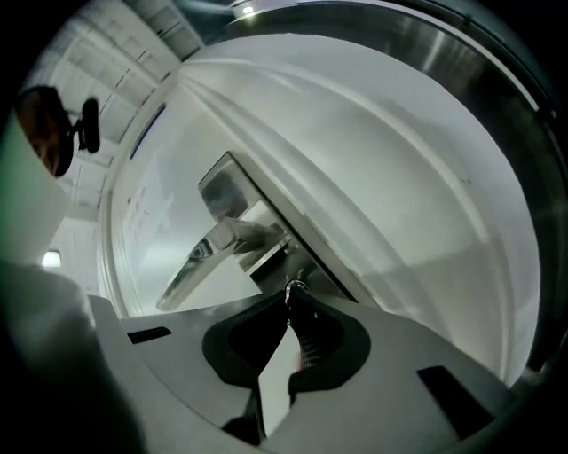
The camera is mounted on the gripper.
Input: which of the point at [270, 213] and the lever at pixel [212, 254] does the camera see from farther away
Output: The point at [270, 213].
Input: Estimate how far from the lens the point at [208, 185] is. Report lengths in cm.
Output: Approx. 17.2 centimeters.
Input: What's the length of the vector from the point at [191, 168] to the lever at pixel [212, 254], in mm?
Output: Approx. 205 millimeters.
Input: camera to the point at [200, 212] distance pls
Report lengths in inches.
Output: Approx. 7.1 inches.
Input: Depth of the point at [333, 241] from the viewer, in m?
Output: Approx. 0.097 meters.
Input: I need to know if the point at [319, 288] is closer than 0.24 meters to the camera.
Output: Yes.
